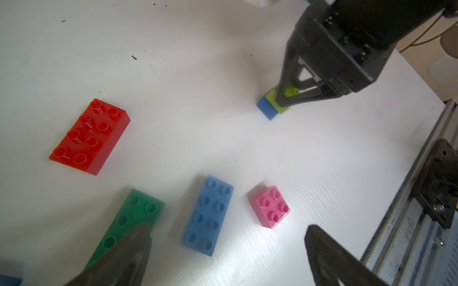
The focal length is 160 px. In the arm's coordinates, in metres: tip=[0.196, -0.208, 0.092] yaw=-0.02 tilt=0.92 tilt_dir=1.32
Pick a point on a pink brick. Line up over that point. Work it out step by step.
Pink brick: at (269, 206)
Going straight down, the gripper lands at: (209, 227)
Gap right in the image ~ 0.066 m
Gap up in the image ~ 0.018 m
Image right, in the arm's axes = (cos(yaw), sin(yaw)) = (cos(-0.02), sin(-0.02)) = (1.000, -0.020)
Image up, in the arm's axes = (-sin(yaw), cos(yaw)) = (0.020, 1.000)
Move = gap right * image right + gap up * image up = 0.066 * (1.000, -0.020) + 0.018 * (0.020, 1.000) = (0.066, 0.017) m
New position = tip + move = (0.196, -0.208) + (0.066, 0.017) = (0.262, -0.191) m
Distance to move = sqrt(0.066**2 + 0.017**2) = 0.068 m
Lined up already (within 0.02 m)? 0.068 >= 0.02, so no
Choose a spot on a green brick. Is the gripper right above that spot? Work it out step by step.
Green brick: at (140, 210)
Going straight down, the gripper lands at: (209, 227)
Gap right in the image ~ -0.060 m
Gap up in the image ~ 0.014 m
Image right, in the arm's axes = (cos(yaw), sin(yaw)) = (cos(-0.02), sin(-0.02)) = (1.000, -0.020)
Image up, in the arm's axes = (-sin(yaw), cos(yaw)) = (0.020, 1.000)
Move = gap right * image right + gap up * image up = -0.060 * (1.000, -0.020) + 0.014 * (0.020, 1.000) = (-0.060, 0.015) m
New position = tip + move = (0.196, -0.208) + (-0.060, 0.015) = (0.136, -0.193) m
Distance to move = sqrt((-0.060)**2 + 0.015**2) = 0.062 m
Lined up (within 0.02 m)? 0.062 >= 0.02, so no
